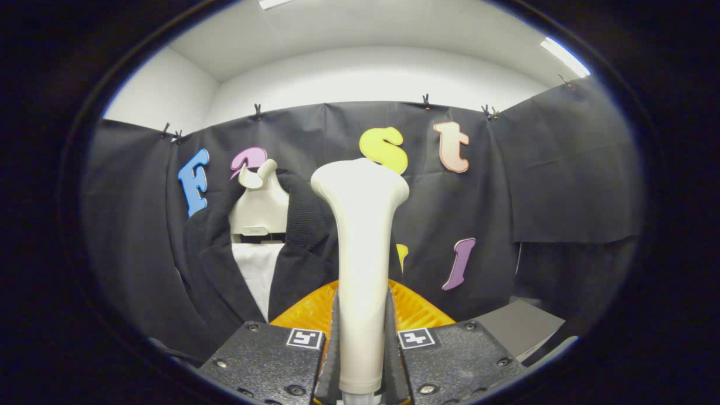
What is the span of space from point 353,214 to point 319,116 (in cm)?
77.2

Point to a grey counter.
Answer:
[512,326]

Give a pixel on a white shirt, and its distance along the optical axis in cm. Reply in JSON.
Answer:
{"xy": [257, 273], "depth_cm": 23.0}

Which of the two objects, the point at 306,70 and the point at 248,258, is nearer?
the point at 248,258

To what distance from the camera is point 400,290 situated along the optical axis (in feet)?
0.37

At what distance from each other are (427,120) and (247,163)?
32.77 inches

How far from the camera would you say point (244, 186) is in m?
0.26

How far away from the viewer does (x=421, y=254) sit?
2.360 ft

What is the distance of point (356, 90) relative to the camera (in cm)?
76.0

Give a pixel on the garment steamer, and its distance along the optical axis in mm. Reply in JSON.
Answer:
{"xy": [360, 249], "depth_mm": 114}

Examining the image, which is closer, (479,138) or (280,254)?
(280,254)

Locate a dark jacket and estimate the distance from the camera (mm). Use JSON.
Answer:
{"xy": [231, 267], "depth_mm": 221}

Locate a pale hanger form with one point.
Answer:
[259,208]

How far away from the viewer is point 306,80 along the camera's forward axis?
0.75m

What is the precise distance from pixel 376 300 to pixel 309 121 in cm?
81.9

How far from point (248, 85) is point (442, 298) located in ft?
5.56

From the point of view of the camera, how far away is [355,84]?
2.504 ft

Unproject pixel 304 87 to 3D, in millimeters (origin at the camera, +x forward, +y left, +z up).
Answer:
(747, 284, 669)

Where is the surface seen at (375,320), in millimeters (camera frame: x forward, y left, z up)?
(87, -8, -77)

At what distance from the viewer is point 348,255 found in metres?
0.12

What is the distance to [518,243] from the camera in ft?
2.29

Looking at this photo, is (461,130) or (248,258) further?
(461,130)
